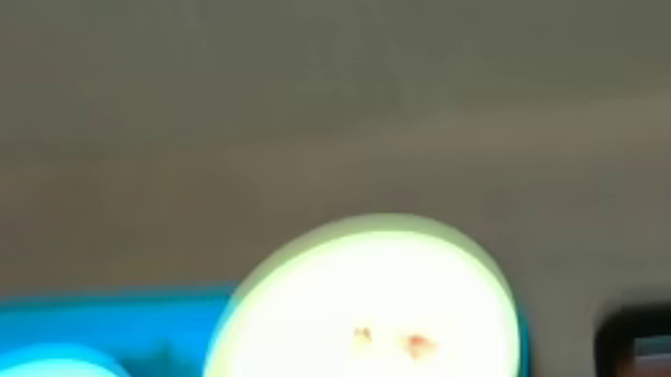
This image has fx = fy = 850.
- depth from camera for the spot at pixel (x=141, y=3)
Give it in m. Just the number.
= 0.667
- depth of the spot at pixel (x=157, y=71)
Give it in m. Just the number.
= 0.709
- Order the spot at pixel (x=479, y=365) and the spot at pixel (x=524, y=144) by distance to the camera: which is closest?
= spot at pixel (x=479, y=365)
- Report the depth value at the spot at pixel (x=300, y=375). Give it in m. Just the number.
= 0.497
